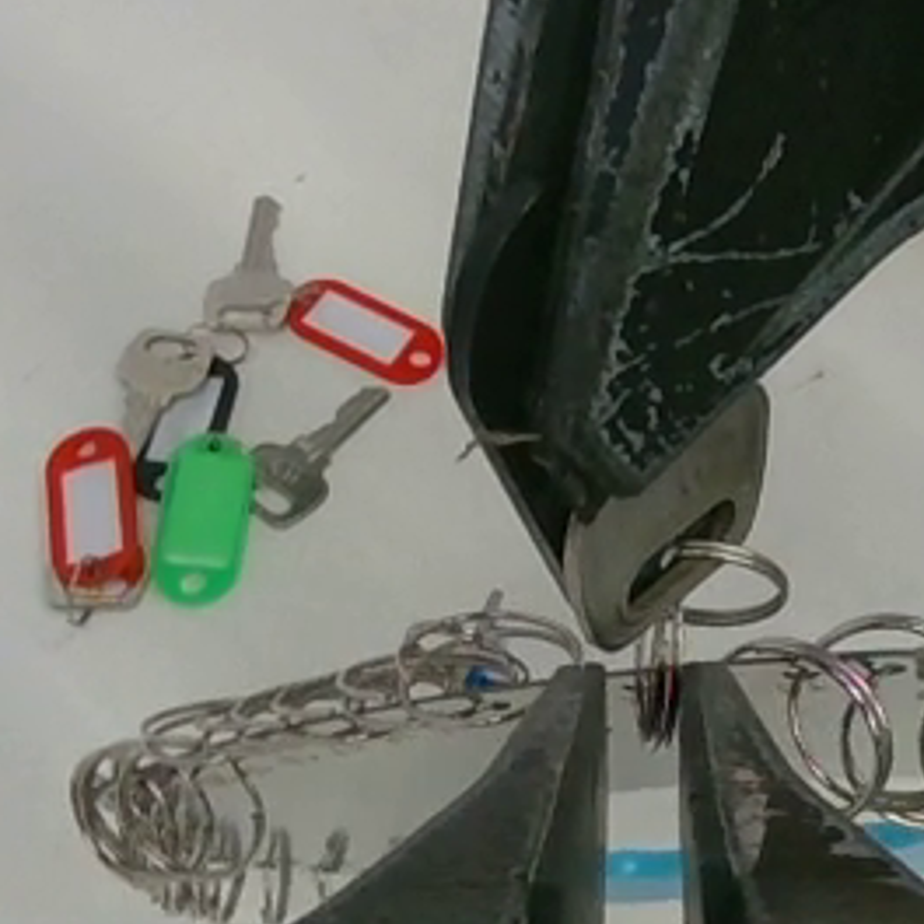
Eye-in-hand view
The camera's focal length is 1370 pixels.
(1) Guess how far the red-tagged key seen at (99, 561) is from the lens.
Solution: I'd say 340 millimeters.
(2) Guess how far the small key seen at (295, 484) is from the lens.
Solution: I'd say 365 millimeters.
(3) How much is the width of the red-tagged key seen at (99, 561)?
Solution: Something like 22 millimeters.
